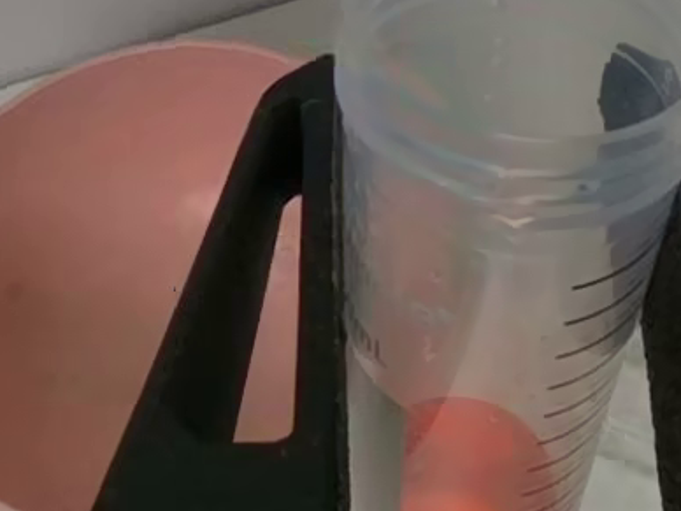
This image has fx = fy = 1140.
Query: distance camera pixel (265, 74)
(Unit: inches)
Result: Looks like 13.4 in.
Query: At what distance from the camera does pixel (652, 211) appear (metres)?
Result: Approximately 0.099 m.
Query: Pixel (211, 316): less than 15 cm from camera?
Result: yep
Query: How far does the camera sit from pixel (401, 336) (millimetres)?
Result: About 113 mm from the camera.
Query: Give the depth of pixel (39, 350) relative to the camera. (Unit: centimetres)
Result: 36.1 cm, roughly.
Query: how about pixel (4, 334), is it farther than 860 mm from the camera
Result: nope
